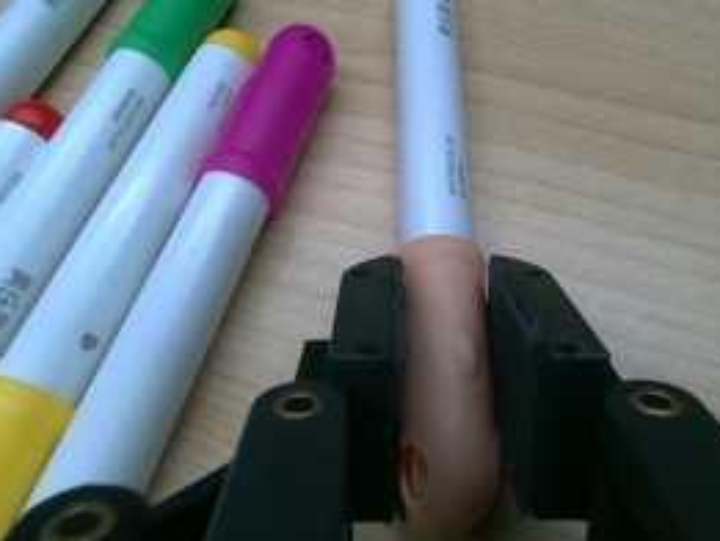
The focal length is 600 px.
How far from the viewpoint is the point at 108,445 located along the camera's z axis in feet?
0.321

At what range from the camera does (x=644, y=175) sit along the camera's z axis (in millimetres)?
131

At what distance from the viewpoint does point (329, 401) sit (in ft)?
0.217

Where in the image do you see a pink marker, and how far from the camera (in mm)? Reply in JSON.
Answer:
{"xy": [211, 235], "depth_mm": 114}

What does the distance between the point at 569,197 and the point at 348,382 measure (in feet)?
0.270

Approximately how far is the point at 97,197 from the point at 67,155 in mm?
10

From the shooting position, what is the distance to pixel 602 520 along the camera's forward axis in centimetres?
6.8

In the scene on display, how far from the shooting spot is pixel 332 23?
15.9cm

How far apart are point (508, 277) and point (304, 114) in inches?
2.63

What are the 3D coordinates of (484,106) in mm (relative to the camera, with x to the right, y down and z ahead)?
(30, -40, 143)

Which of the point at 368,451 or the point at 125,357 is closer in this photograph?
the point at 368,451

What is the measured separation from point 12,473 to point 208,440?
0.030 metres

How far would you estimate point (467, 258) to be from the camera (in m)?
0.094

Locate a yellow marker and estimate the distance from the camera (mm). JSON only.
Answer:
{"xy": [73, 318], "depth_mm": 108}

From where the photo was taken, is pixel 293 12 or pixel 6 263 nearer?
pixel 6 263

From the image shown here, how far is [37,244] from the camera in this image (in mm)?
114

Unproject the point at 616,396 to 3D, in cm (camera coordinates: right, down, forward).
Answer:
(2.8, 1.4, 6.5)

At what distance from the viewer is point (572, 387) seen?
6.7 centimetres

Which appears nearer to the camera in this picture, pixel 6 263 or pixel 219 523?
pixel 219 523

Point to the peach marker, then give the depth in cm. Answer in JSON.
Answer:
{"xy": [440, 183], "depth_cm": 10.1}
